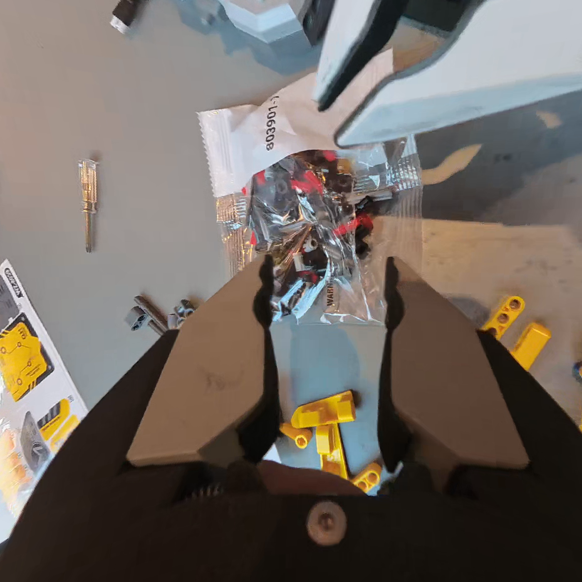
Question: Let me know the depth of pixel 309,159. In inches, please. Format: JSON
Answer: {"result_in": 7}

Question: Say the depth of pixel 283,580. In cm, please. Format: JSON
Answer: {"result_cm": 4}

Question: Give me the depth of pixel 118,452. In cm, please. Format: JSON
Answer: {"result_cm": 7}

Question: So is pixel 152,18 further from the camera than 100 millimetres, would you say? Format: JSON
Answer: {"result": true}

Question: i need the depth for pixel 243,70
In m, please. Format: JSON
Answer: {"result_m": 0.19}

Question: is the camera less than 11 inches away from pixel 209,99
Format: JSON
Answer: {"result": true}

